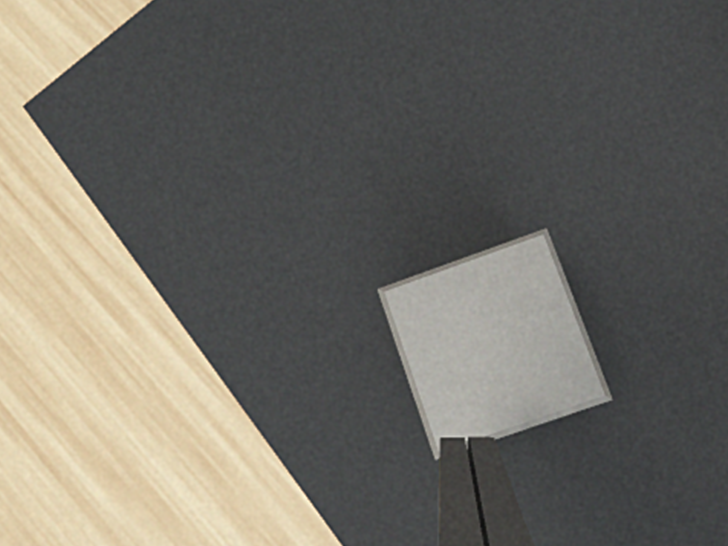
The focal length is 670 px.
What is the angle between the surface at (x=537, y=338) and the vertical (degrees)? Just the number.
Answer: 90
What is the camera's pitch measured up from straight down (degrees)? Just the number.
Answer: 16
